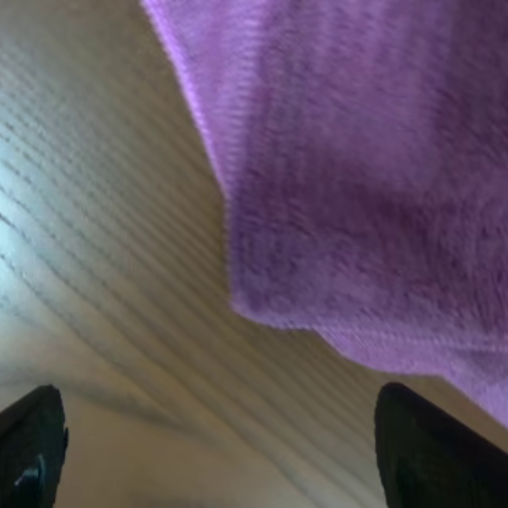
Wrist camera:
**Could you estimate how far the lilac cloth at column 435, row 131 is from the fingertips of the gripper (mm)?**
121

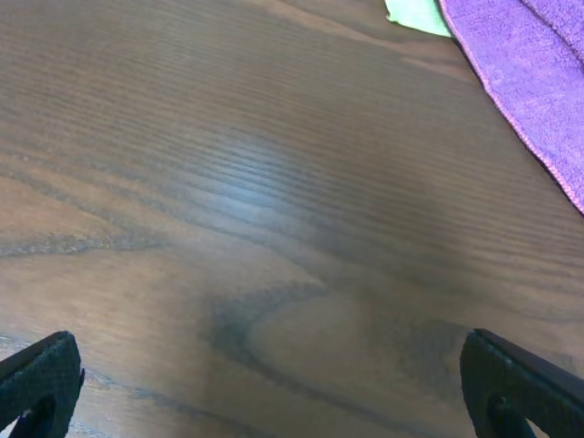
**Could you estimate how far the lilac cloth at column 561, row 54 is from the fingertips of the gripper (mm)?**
337

